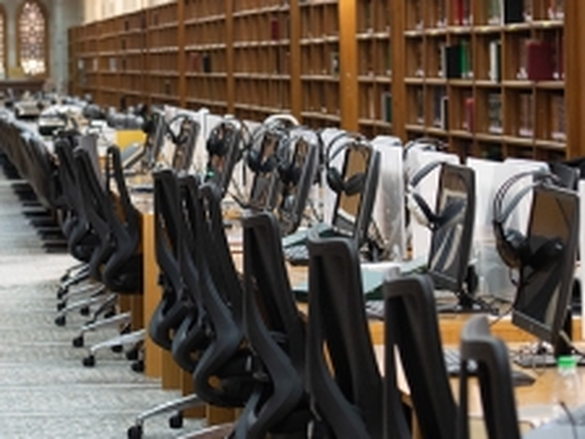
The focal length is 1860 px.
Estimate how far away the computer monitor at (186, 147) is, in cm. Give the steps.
Opposite edges: (195, 112), (186, 175)
True size ≈ 40.1 cm
Size in the image = √((195 - 186)² + (175 - 112)²) = 64 px
Depth = focal length · true size / size in the image = 1860 · 40.1 / 64 = 1165.4 cm
